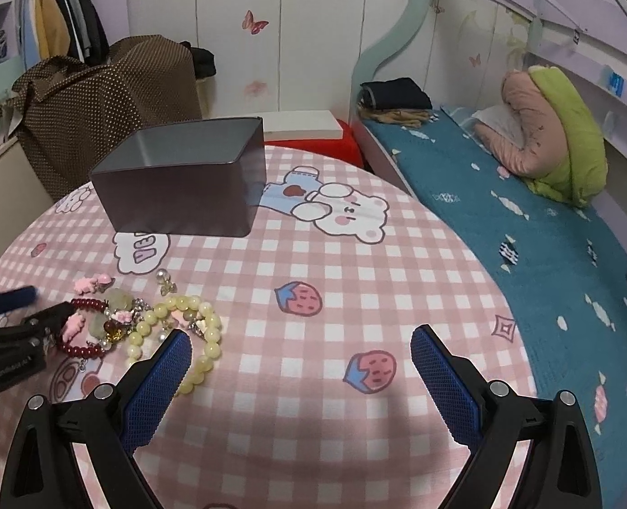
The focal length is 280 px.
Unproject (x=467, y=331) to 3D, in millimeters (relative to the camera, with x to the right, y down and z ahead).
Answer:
(109, 54, 171)

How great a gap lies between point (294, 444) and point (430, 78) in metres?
1.709

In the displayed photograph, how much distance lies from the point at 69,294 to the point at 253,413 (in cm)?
18.9

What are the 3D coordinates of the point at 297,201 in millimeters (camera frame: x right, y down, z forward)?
(-15, -50, 259)

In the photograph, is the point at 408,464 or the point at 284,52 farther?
the point at 284,52

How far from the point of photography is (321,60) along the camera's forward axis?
1168 millimetres

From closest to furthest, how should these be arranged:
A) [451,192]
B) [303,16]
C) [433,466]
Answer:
[433,466] → [451,192] → [303,16]

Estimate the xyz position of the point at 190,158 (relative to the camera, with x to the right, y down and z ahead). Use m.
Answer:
(-0.088, -0.070, 0.179)

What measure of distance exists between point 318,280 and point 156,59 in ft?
2.945

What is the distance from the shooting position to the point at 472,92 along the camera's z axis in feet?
4.269

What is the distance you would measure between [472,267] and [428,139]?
1089 mm

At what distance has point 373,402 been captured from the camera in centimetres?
14.0

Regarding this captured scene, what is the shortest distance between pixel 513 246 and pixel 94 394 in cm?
88.9

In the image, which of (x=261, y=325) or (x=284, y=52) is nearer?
(x=261, y=325)

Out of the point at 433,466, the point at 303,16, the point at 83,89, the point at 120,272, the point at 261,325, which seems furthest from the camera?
the point at 303,16

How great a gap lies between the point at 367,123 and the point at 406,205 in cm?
110.2

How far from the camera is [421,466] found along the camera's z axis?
0.112 meters

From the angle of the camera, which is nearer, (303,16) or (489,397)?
(489,397)

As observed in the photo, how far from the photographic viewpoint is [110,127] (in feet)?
1.753

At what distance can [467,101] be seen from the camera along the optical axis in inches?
53.06

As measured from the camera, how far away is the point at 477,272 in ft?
0.684

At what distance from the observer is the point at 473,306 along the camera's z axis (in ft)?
0.607

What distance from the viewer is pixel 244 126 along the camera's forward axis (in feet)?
0.738
